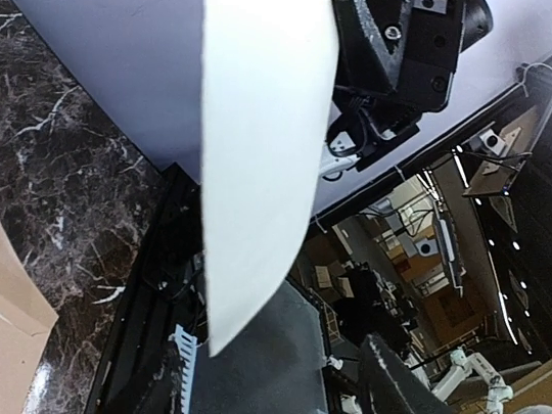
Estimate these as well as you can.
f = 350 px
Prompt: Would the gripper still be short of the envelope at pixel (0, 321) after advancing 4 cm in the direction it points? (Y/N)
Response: Y

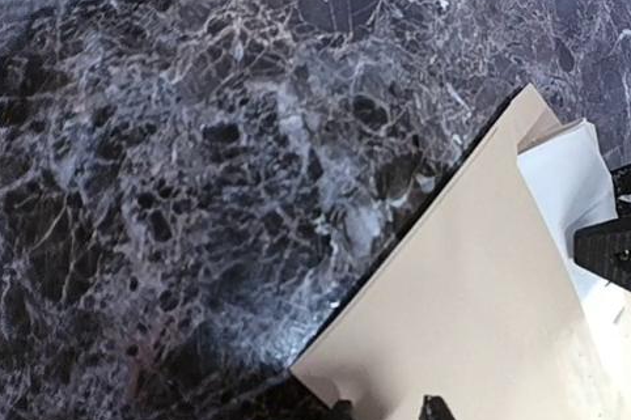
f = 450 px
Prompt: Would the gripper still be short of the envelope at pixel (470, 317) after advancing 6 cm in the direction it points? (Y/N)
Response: N

